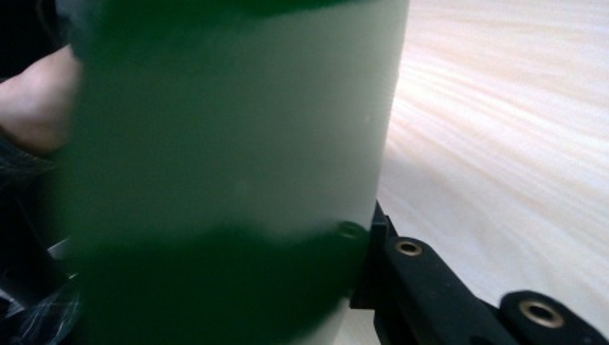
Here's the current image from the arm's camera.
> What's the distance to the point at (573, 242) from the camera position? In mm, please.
175 millimeters
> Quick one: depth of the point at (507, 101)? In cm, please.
27.3 centimeters
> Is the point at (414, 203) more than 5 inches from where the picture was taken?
yes
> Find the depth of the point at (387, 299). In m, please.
0.069 meters
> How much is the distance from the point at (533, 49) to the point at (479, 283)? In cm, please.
27.5 centimeters
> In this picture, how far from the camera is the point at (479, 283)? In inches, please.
6.8 inches
